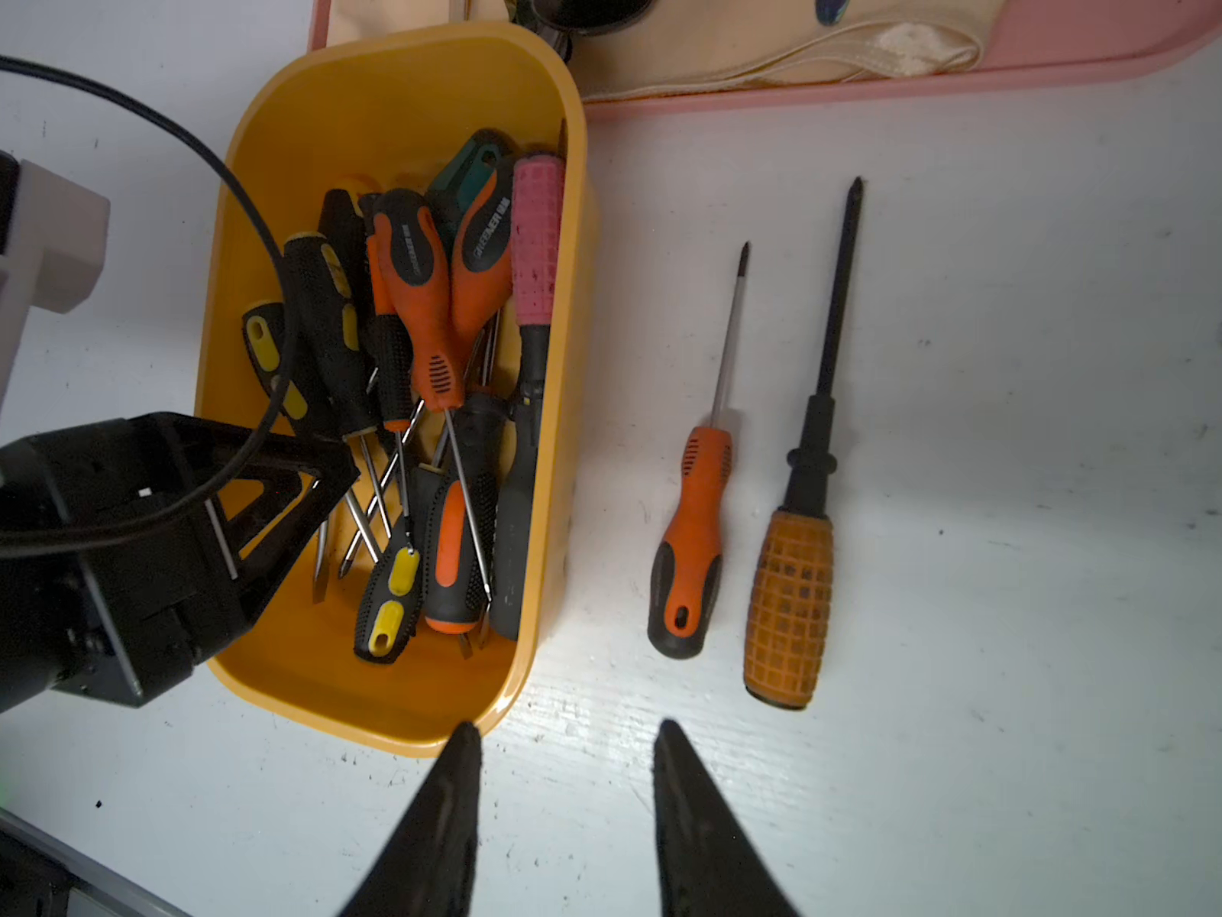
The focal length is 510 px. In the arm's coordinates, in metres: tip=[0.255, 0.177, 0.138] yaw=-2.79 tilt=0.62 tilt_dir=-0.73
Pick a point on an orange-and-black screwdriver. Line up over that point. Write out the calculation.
Orange-and-black screwdriver: at (789, 590)
Spot straight below the gripper: (650, 620)
Offset right in the picture ≈ 0.048 m
Offset up in the picture ≈ 0.013 m
Picture right, in the arm's axes = (cos(yaw), sin(yaw)) = (cos(-2.79), sin(-2.79)) = (-0.939, -0.344)
Picture up, in the arm's axes = (-sin(yaw), cos(yaw)) = (0.344, -0.939)
Move = offset right × picture right + offset up × picture up = 0.048 × (-0.939, -0.344) + 0.013 × (0.344, -0.939) = (-0.041, -0.029) m
New position = tip + move = (0.255, 0.177) + (-0.041, -0.029) = (0.214, 0.148) m
Distance to move = √((-0.041)² + (-0.029)²) = 0.050 m
Lined up before the move (within 0.02 m)? 0.050 ≥ 0.02, so no
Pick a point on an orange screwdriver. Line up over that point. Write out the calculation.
Orange screwdriver: at (687, 558)
Spot straight below the gripper: (650, 620)
Offset right in the picture ≈ 0.013 m
Offset up in the picture ≈ 0.022 m
Picture right, in the arm's axes = (cos(yaw), sin(yaw)) = (cos(-2.79), sin(-2.79)) = (-0.939, -0.344)
Picture up, in the arm's axes = (-sin(yaw), cos(yaw)) = (0.344, -0.939)
Move = offset right × picture right + offset up × picture up = 0.013 × (-0.939, -0.344) + 0.022 × (0.344, -0.939) = (-0.005, -0.025) m
New position = tip + move = (0.255, 0.177) + (-0.005, -0.025) = (0.250, 0.152) m
Distance to move = √((-0.005)² + (-0.025)²) = 0.025 m
Lined up before the move (within 0.02 m)? 0.025 ≥ 0.02, so no
